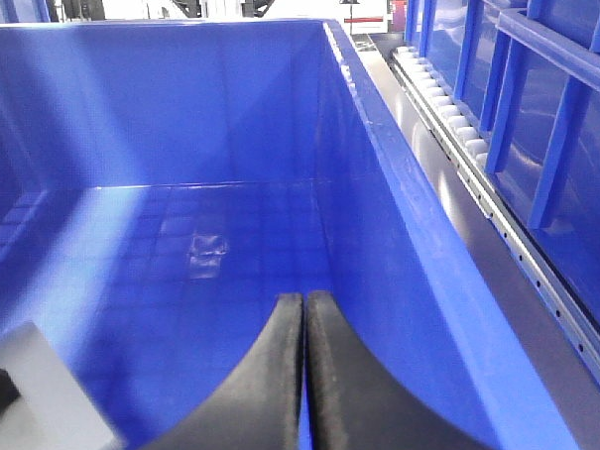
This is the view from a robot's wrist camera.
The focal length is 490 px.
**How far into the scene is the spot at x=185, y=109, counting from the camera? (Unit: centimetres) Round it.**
50 cm

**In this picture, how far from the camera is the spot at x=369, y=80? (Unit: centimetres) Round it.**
34 cm

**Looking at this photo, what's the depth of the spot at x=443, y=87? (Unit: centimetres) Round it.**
76 cm

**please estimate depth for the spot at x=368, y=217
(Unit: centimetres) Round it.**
27 cm

